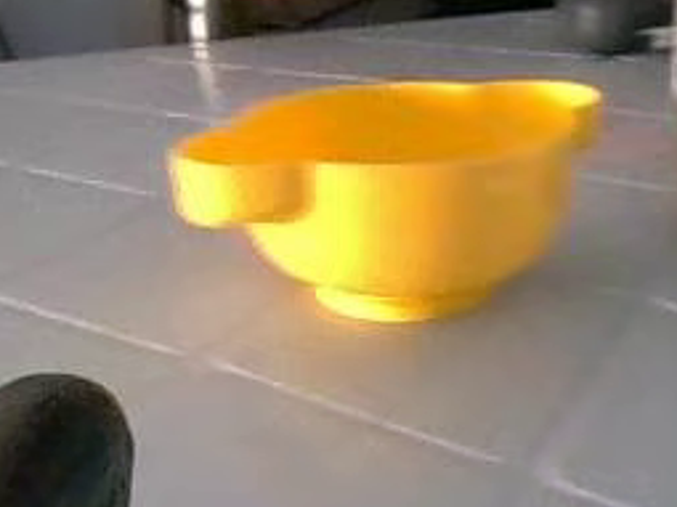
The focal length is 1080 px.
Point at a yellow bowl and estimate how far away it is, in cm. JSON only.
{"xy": [404, 195], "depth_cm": 29.0}
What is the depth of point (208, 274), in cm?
37.9
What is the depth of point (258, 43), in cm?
74.9
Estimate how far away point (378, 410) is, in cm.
29.0
